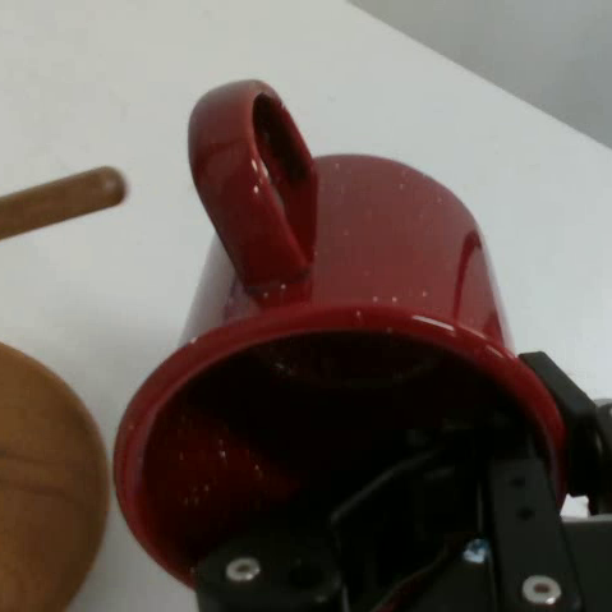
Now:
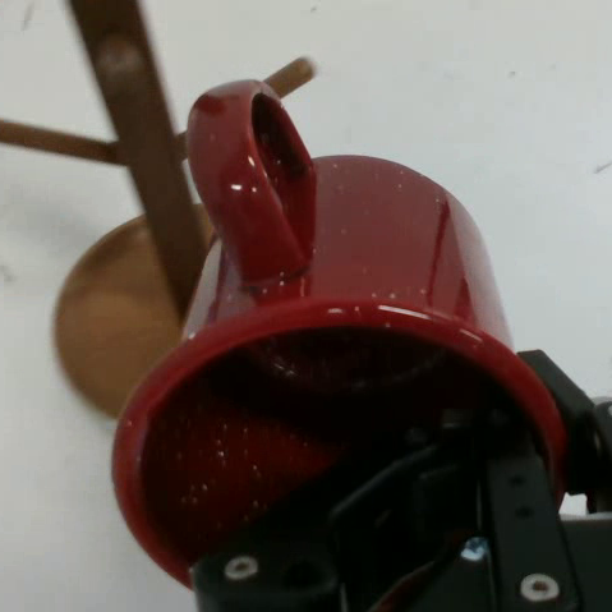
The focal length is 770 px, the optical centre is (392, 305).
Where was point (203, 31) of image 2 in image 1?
[43, 104]
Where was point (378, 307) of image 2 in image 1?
moved
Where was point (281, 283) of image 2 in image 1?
moved
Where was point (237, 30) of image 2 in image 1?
[89, 113]
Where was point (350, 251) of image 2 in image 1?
moved
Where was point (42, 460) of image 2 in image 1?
out of view
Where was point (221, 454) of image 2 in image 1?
moved
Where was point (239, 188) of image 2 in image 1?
moved
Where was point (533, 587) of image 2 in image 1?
on the gripper
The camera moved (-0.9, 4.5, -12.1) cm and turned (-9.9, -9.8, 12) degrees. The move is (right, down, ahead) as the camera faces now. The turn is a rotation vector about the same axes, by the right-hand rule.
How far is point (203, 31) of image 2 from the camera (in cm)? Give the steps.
Same point in image 1: (43, 104)
Lens distortion: small
Without the rotation = (43, 104) rotated by (9.9, 9.8, -12) degrees = (131, 38)
Disparity in x = 131 - 203 = -72 px
Pixels from centre = 131 - 392 = -261 px
Depth = (focal length * move right - pixels from centre * move ahead) / disparity = (770 * (-0.9) - (-261) * (-12.1)) / (-72) = (-693 - 3158.1) / (-72) = -3851.1 / (-72) = 53.5 cm
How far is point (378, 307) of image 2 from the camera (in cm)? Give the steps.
Same point in image 1: it moved, so can't triangulate
Estimated depth ≈ 13.3 cm
